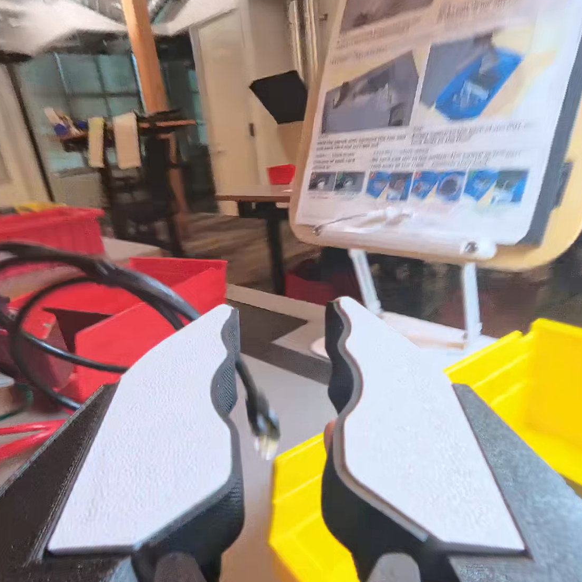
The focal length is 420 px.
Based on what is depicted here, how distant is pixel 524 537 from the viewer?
0.06m

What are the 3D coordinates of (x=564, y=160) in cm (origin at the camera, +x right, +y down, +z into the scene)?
(23.1, -10.5, 37.4)

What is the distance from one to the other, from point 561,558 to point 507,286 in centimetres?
221.5

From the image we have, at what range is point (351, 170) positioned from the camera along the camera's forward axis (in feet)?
1.72

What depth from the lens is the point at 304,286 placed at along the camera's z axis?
2.44 m

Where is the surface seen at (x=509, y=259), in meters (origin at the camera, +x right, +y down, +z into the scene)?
(0.202, -0.025, 0.398)

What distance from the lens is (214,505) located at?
0.07 meters

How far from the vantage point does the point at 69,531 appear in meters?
0.06

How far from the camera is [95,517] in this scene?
0.06m

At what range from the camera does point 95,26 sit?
17.439 ft

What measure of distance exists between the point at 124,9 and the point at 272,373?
16.657 feet

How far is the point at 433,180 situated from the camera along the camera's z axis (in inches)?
17.76
